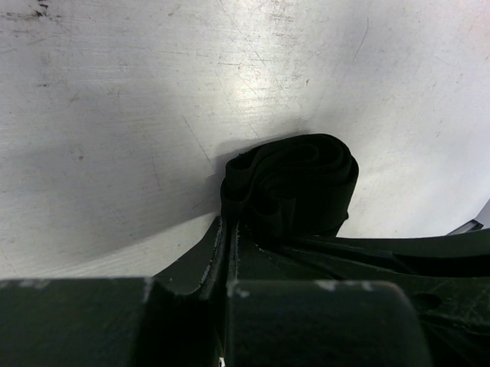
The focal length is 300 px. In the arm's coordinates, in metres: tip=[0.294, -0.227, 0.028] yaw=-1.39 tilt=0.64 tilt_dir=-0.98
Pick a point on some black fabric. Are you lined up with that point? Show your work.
Black fabric: at (289, 186)
Going straight down, the gripper lands at: (218, 204)
Error right in the picture: about 0.033 m
Error up in the picture: about 0.011 m
Picture right, in the arm's axes = (cos(yaw), sin(yaw)) = (cos(-1.39), sin(-1.39)) = (0.180, -0.984)
Picture up, in the arm's axes = (-sin(yaw), cos(yaw)) = (0.984, 0.180)
Move = error right * picture right + error up * picture up = 0.033 * (0.180, -0.984) + 0.011 * (0.984, 0.180) = (0.017, -0.030) m
Goal = tip + move = (0.294, -0.227) + (0.017, -0.030) = (0.311, -0.257) m
Distance to move = sqrt(0.017^2 + (-0.030)^2) = 0.034 m
Lined up (within 0.02 m)? 0.034 >= 0.02, so no
